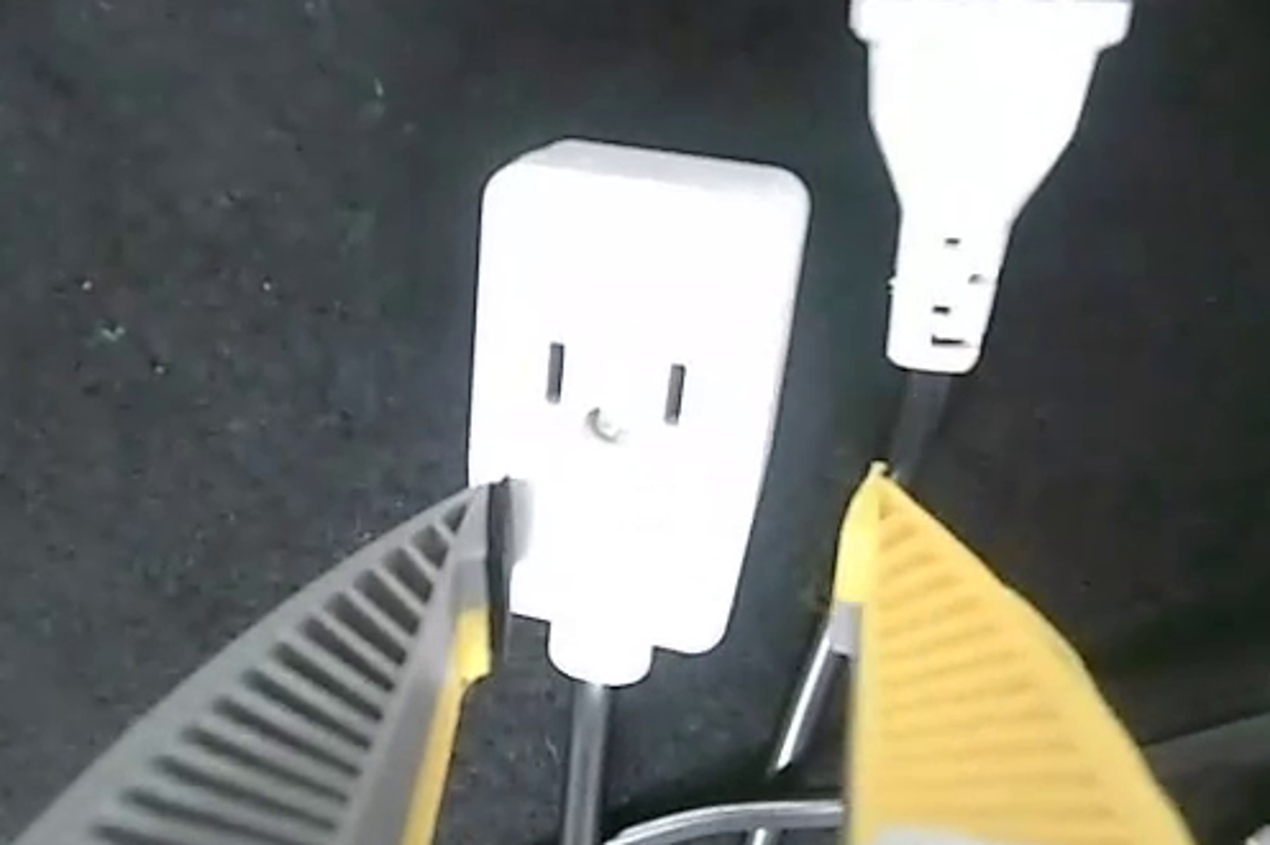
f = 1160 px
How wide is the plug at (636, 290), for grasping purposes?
approximately 29 millimetres

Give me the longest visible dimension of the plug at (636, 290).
approximately 55 millimetres

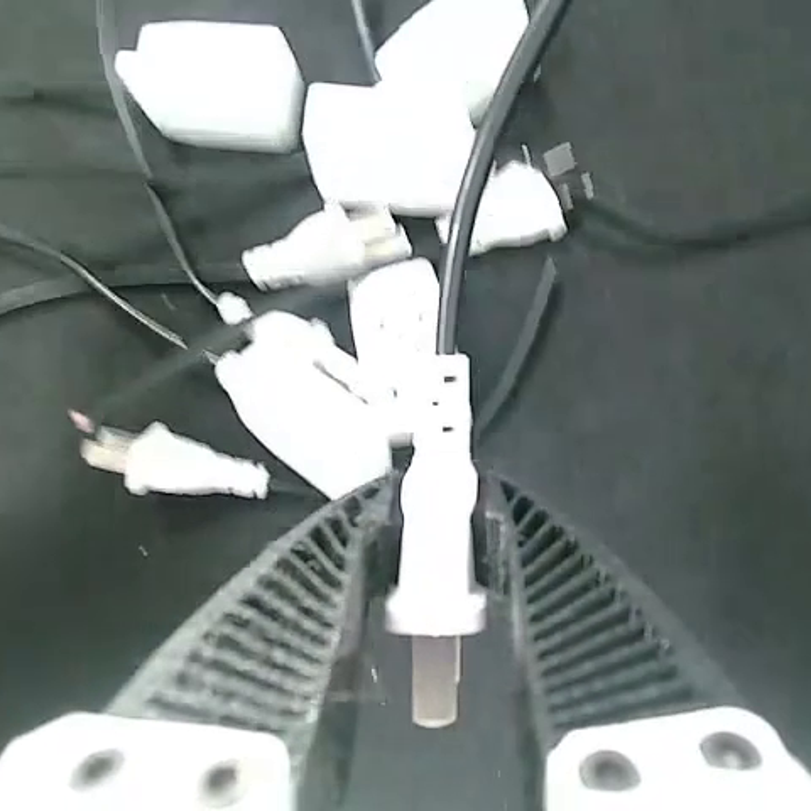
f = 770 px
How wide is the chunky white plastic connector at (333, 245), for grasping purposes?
approximately 23 millimetres

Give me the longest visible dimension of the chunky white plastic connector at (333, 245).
approximately 51 millimetres

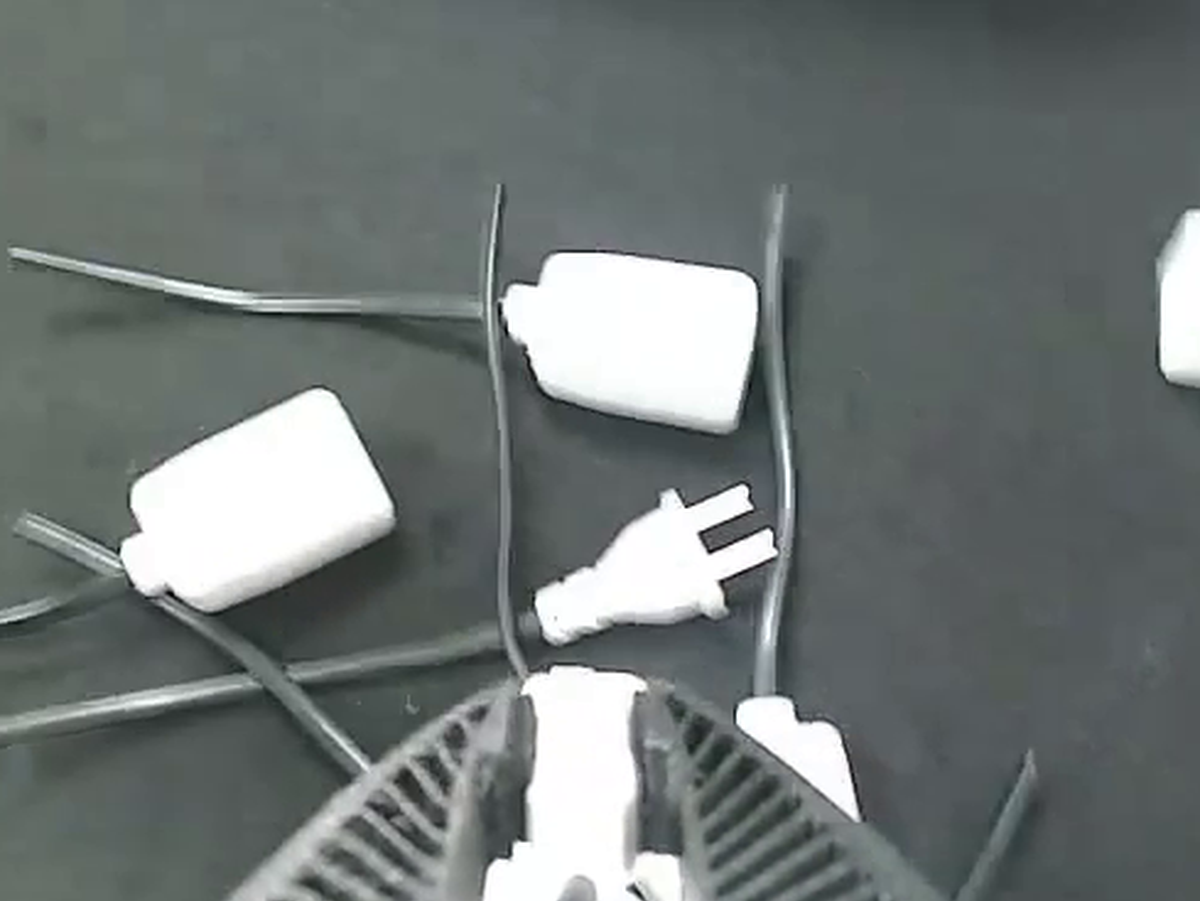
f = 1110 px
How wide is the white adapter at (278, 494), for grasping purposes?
approximately 37 millimetres

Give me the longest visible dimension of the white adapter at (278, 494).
approximately 58 millimetres

